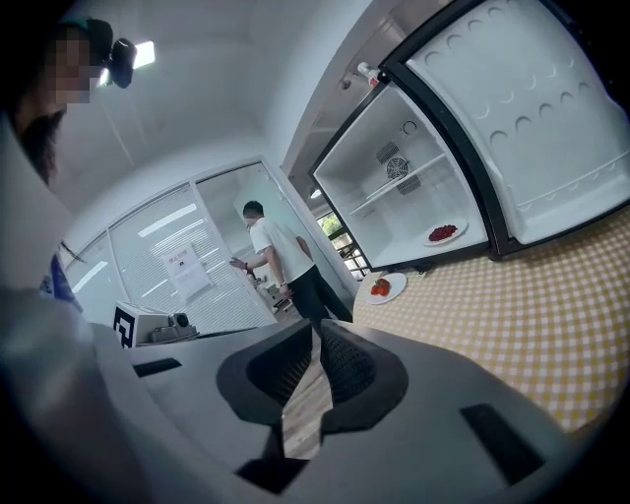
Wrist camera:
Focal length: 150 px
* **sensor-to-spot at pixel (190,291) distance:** 109.8 cm.
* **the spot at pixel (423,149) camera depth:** 37.6 cm.
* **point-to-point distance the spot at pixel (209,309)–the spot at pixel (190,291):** 23.9 cm.
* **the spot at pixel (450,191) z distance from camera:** 38.3 cm.
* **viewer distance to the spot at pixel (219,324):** 113.9 cm.
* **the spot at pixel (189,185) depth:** 129.9 cm.
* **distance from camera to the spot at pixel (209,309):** 113.8 cm.
